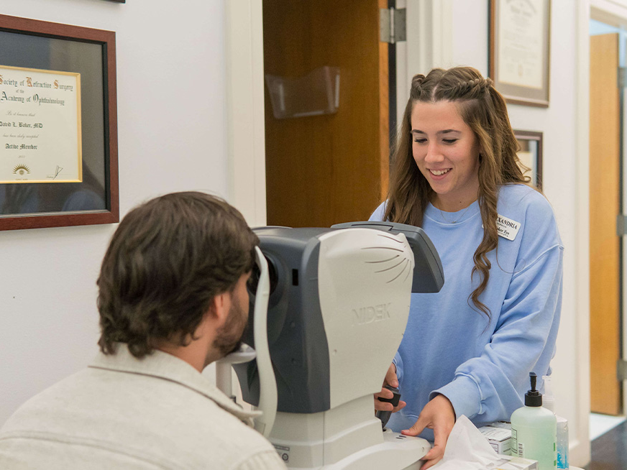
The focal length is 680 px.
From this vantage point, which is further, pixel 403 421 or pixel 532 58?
pixel 532 58

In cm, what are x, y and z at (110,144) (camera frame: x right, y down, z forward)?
(-43, -19, 146)

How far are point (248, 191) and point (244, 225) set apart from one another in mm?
946

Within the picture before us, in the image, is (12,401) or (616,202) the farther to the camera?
(616,202)

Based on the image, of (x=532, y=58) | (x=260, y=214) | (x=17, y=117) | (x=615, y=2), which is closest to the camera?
(x=17, y=117)

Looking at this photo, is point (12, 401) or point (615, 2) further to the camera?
point (615, 2)

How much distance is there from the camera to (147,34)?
154 cm

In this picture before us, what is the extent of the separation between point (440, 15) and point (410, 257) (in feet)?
5.16

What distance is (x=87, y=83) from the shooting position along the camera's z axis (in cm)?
143

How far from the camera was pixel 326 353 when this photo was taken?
0.87m

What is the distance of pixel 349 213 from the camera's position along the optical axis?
7.92ft

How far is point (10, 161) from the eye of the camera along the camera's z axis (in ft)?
4.35

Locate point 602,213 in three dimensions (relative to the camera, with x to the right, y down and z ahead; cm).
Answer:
(166, -13, 389)

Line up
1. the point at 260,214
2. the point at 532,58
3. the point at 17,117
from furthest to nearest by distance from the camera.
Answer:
the point at 532,58 → the point at 260,214 → the point at 17,117

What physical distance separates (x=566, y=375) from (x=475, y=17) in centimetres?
160

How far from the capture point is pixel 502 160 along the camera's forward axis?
1454 millimetres

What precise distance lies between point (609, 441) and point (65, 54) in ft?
10.6

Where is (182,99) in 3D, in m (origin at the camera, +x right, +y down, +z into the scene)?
(-0.31, -0.32, 1.61)

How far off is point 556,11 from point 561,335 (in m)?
1.40

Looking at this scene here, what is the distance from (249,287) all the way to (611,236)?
3514 millimetres

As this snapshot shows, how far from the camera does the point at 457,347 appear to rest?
137cm

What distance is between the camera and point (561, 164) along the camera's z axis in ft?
9.81

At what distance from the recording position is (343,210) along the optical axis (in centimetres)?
243
